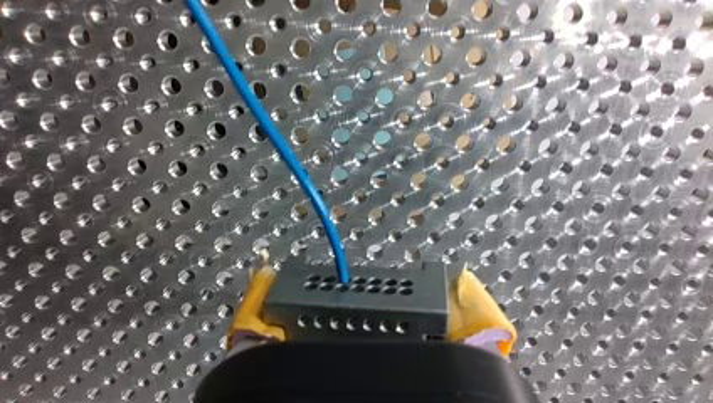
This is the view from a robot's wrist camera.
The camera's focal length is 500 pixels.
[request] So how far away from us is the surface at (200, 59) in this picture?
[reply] 234 mm.
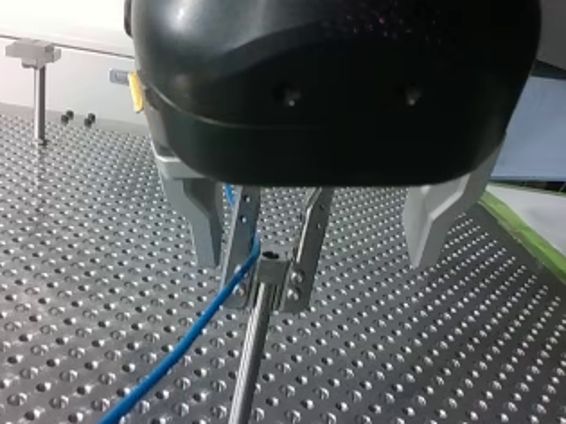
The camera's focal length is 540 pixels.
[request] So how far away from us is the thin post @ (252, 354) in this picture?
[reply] 197 mm.
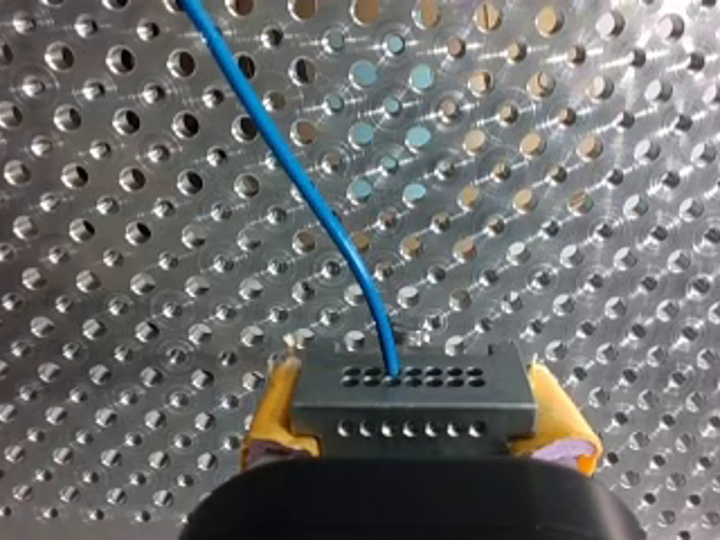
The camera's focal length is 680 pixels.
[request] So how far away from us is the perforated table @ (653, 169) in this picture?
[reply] 237 mm.
